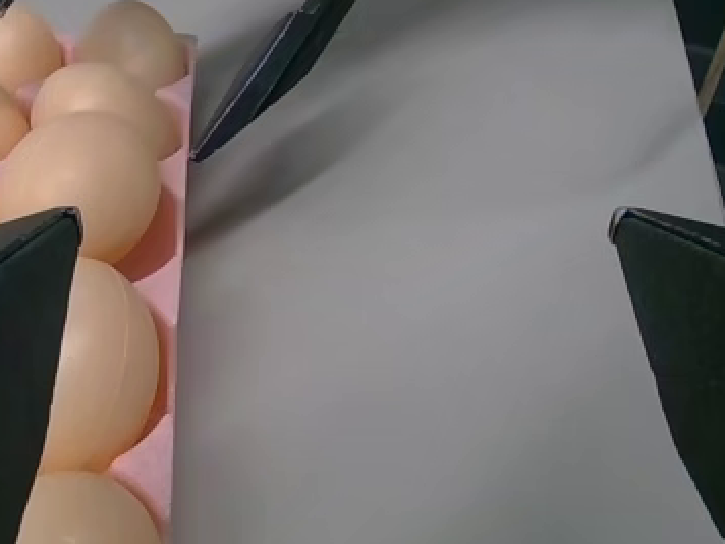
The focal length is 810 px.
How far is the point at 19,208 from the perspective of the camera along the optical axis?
18.7cm

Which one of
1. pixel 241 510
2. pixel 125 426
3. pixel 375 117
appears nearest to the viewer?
pixel 125 426

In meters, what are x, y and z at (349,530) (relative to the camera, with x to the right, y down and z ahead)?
(-0.003, 0.059, 0.188)

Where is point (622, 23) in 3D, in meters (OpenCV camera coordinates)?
(0.114, -0.110, 0.356)

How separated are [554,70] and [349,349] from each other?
0.549ft

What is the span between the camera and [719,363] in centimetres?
8.5

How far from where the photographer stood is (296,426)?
0.681 ft

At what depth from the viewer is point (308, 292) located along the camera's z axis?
0.24 m

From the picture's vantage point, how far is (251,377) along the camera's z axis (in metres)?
0.22

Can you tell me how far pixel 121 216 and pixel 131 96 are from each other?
5.3 cm

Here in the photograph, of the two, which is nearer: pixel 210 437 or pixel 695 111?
pixel 210 437

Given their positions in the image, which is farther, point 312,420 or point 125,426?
point 312,420

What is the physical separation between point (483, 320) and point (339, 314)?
0.134 ft

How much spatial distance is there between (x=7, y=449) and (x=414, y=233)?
7.56 inches

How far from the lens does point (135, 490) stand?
0.497 ft

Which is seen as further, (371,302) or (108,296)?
(371,302)

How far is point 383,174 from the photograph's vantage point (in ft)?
0.91

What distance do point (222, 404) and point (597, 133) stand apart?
172mm

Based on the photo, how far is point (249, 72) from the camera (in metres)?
0.23

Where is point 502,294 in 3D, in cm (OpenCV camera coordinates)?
(4.0, 0.6, 24.1)

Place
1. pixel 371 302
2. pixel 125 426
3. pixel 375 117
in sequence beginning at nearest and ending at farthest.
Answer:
pixel 125 426
pixel 371 302
pixel 375 117

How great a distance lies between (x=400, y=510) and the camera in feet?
0.63

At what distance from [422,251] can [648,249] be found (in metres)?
0.15
